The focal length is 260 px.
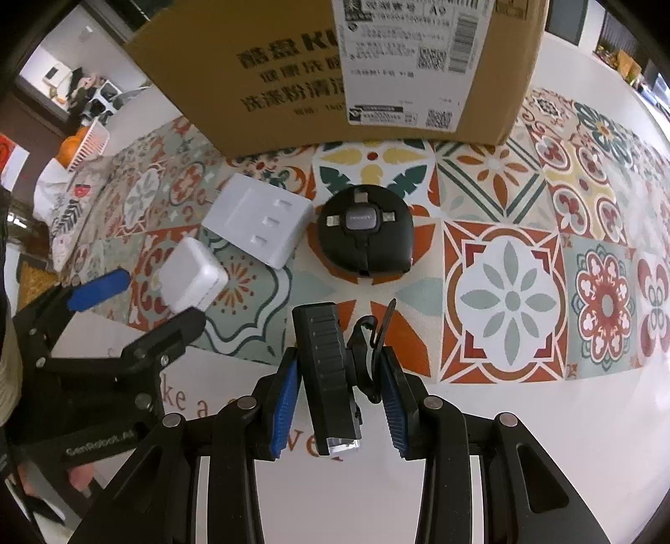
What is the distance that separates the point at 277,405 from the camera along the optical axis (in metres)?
0.08

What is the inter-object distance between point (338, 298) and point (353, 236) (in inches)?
1.61

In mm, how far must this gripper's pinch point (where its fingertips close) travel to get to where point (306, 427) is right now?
55

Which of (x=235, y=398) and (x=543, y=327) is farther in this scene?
(x=235, y=398)

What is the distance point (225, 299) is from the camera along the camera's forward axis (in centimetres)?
17.2

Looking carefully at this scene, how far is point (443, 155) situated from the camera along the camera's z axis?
158mm

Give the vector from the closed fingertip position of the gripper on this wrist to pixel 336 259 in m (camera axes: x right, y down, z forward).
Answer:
(-0.003, -0.052, 0.007)

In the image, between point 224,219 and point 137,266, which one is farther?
point 137,266

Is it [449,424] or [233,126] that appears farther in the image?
[233,126]

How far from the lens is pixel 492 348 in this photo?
127mm

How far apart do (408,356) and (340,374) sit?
0.05m

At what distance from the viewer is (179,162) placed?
22.7 centimetres

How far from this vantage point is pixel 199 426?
0.07 m

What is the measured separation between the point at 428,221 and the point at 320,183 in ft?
0.26

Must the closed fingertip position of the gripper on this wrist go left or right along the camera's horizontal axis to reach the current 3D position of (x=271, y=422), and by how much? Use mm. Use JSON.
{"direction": "left", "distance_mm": 21}

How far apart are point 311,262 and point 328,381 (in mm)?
82

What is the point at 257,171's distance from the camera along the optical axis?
0.19 meters

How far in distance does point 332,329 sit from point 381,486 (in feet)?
0.36

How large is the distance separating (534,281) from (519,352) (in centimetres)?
4.5

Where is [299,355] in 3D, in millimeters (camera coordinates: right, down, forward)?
(-18, 30, 112)

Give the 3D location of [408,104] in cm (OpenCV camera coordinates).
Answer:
(4.4, -11.5, 12.7)

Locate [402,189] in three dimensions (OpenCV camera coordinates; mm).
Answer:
(42, -65, 159)

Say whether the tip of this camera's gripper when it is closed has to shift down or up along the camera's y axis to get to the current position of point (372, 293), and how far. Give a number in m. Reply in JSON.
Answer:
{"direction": "up", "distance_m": 0.034}

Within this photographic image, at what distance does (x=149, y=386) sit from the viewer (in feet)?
0.25

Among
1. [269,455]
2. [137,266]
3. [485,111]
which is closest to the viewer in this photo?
[269,455]

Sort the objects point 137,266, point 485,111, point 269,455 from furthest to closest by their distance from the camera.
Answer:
point 137,266, point 485,111, point 269,455

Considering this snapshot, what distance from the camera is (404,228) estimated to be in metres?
0.13
